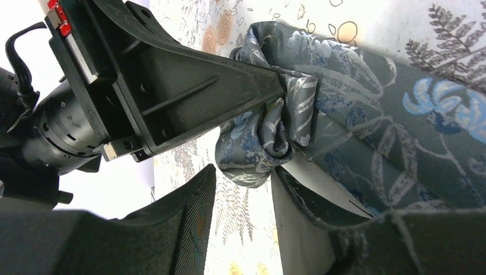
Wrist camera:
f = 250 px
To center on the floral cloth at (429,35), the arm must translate right.
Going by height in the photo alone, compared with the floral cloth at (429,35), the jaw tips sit lower.
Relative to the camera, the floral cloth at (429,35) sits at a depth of 86 mm.
